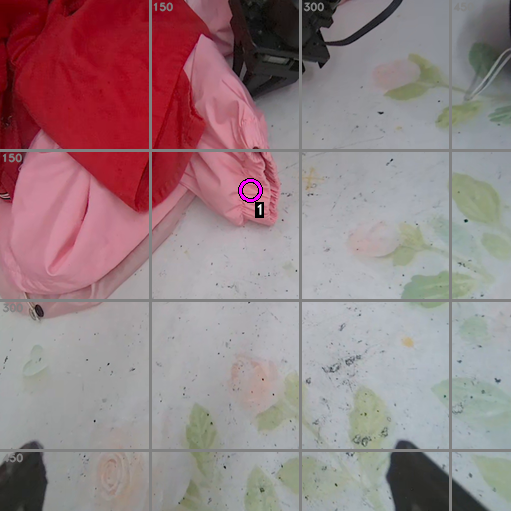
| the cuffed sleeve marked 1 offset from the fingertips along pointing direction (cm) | 26.4 |
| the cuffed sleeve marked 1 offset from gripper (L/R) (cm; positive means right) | 3.3 |
